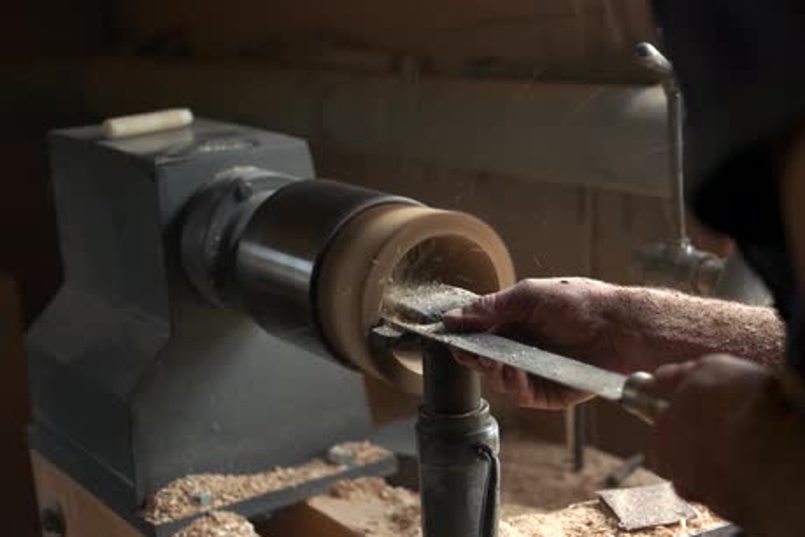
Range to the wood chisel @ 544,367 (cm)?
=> 129 centimeters.
